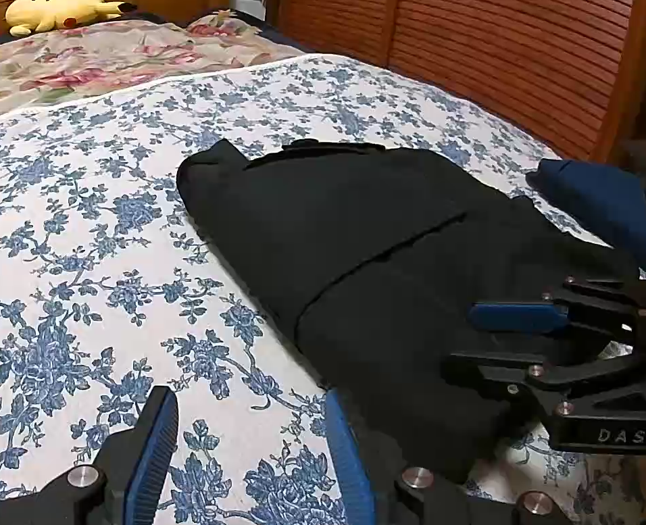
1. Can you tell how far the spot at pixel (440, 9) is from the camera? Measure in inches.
Depth: 33.3 inches.
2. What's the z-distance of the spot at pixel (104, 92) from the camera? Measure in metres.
0.645 metres.
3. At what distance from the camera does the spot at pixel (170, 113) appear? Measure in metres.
Maybe 0.550 metres.
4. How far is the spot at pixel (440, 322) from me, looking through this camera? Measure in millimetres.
206 millimetres from the camera.
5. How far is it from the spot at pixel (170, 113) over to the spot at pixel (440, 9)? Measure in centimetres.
It's about 71.4 centimetres.
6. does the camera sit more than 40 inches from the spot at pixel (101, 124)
no
